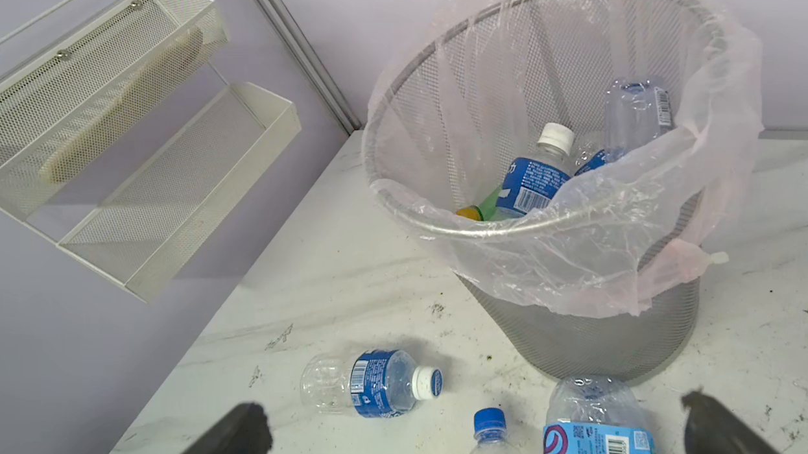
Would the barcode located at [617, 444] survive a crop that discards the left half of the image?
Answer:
yes
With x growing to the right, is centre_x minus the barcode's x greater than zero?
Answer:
no
